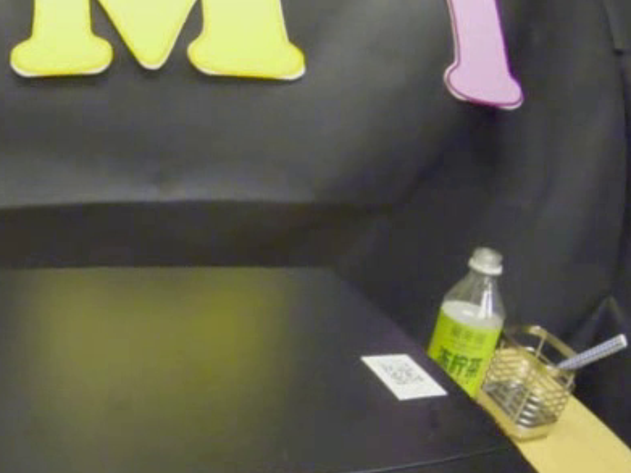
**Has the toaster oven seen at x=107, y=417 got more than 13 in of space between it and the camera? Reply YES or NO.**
NO

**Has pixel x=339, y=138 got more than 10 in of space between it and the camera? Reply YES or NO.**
YES

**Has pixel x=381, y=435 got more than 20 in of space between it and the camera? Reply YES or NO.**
NO

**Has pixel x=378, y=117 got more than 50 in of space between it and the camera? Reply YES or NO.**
NO

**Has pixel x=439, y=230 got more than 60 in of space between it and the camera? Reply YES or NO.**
NO

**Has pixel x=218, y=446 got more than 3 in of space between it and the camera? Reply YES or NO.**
YES

